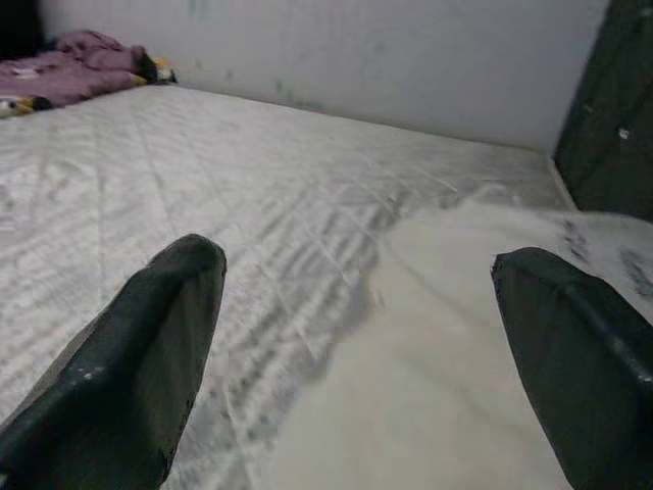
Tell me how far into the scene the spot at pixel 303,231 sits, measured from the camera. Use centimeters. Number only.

65.0

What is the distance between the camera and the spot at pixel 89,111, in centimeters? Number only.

110.0

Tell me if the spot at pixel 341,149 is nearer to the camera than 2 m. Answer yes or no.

Yes.

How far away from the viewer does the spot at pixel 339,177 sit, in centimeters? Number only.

85.5

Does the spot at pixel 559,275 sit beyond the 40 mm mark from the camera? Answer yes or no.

Yes.

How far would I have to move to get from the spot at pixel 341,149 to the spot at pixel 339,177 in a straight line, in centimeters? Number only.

18.1

